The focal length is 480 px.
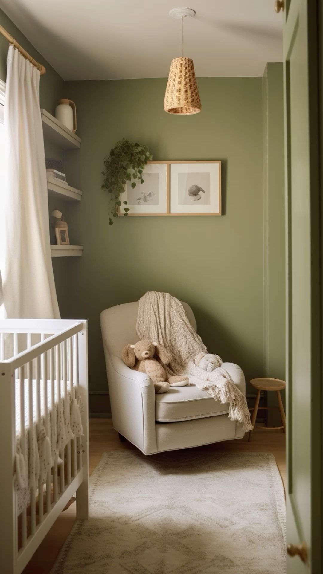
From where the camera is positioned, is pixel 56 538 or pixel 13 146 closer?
pixel 56 538

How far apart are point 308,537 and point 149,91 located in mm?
3445

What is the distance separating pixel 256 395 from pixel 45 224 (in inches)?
80.1

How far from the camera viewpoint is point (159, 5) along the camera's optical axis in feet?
8.27

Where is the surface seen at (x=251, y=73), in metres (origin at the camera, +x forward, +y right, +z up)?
(3.51, 0.66, 1.56)

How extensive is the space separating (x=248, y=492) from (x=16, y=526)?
4.66 feet

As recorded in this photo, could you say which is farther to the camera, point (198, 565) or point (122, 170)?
point (122, 170)

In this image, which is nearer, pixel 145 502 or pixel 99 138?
pixel 145 502

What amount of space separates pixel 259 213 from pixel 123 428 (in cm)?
184

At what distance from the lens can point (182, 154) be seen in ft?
11.8

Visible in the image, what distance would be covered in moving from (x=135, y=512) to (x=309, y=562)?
171 centimetres

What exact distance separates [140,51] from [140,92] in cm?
51

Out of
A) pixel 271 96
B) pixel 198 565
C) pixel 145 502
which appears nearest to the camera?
pixel 198 565

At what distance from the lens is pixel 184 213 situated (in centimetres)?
359

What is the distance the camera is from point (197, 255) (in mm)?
3646

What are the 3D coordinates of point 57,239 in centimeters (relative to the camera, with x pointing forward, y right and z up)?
(327, -71, 33)

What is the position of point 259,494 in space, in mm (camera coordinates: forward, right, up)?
(2441, 501, -1060)

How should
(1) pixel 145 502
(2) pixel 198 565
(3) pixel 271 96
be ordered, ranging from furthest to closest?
(3) pixel 271 96
(1) pixel 145 502
(2) pixel 198 565

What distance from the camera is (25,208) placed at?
103 inches

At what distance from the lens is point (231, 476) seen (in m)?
2.65

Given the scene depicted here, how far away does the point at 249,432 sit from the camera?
3.26 meters

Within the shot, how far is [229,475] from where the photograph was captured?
267 centimetres

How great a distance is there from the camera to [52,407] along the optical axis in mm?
1778
